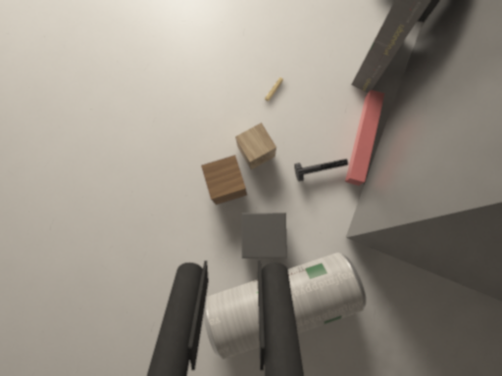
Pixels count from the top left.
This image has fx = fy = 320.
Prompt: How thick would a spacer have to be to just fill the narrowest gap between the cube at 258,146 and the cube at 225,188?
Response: roughly 0.9 cm

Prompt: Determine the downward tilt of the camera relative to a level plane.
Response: roughly 78 deg

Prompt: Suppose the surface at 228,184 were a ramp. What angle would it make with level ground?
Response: roughly 0 deg

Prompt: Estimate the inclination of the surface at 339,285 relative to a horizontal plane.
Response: roughly 7 deg

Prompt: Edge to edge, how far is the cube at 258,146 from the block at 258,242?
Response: roughly 5.1 cm

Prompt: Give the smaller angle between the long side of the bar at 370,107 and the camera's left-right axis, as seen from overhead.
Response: roughly 74 deg

